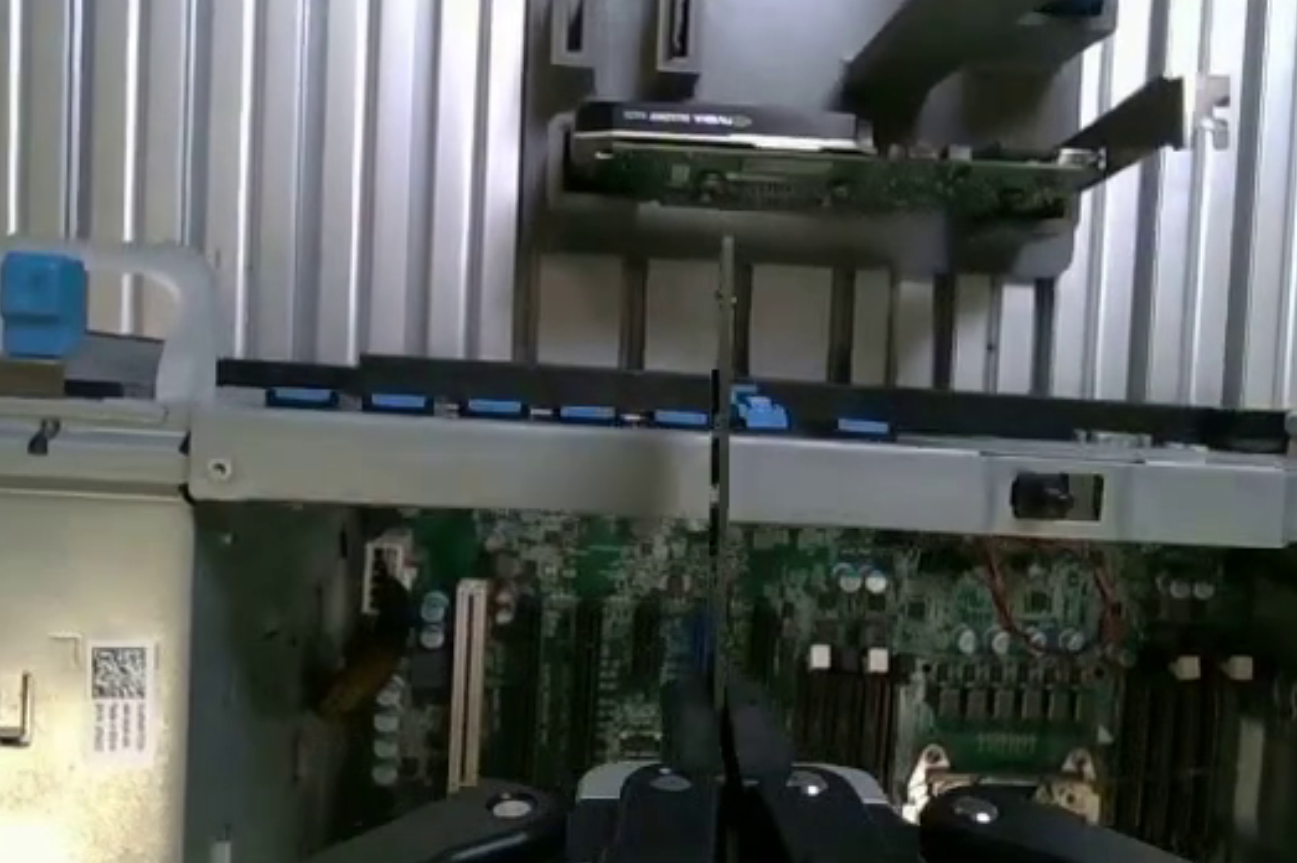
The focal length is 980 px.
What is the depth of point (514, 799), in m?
0.106
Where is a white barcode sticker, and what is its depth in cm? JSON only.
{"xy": [120, 665], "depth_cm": 19.2}
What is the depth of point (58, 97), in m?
0.341
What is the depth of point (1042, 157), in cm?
28.7
